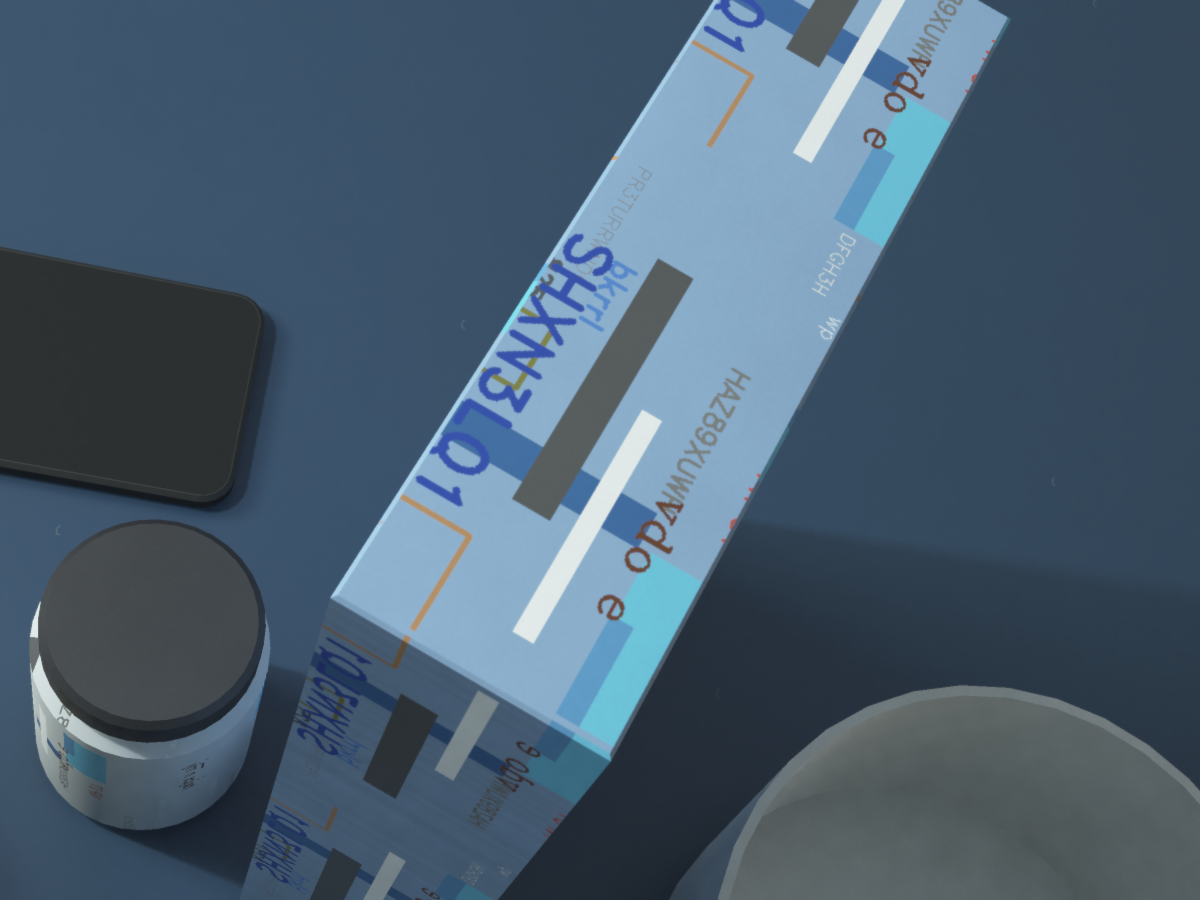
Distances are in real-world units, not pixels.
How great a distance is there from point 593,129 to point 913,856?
0.931 ft

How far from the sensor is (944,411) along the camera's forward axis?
2.439ft

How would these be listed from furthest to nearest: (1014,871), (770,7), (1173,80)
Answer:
(1173,80) → (1014,871) → (770,7)

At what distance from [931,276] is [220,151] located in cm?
26.1

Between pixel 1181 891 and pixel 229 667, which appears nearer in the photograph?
pixel 229 667

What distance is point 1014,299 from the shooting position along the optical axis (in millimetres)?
770

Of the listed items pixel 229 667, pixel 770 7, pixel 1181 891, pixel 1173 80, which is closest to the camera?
pixel 770 7

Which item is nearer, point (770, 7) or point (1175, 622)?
point (770, 7)

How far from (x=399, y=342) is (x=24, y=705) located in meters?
0.174

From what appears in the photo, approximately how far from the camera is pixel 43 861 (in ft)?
2.006

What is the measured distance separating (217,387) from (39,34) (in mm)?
151

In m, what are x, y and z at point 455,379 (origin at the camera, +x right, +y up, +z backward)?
(-0.049, 0.024, -0.706)

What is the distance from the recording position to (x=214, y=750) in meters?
0.563

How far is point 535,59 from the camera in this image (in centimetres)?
76.7

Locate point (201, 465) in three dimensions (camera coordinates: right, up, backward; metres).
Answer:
(-0.127, -0.005, -0.664)

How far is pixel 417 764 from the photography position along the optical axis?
385 millimetres

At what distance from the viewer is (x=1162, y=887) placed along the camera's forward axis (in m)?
0.630

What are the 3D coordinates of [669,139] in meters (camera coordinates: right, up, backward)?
(0.013, 0.058, -0.389)

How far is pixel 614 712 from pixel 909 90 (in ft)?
0.470

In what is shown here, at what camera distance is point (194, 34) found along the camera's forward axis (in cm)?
73.9

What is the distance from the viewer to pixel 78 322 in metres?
0.675

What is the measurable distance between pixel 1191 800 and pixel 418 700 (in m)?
0.319

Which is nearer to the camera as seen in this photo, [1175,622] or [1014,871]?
[1014,871]
